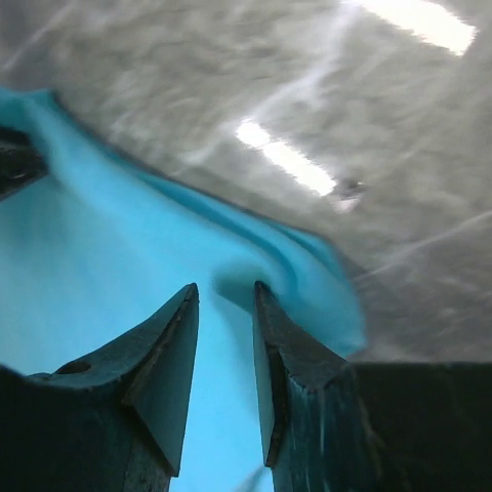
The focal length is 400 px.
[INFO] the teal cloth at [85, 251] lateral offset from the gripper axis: 7 centimeters to the left.
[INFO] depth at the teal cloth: 20 centimeters.
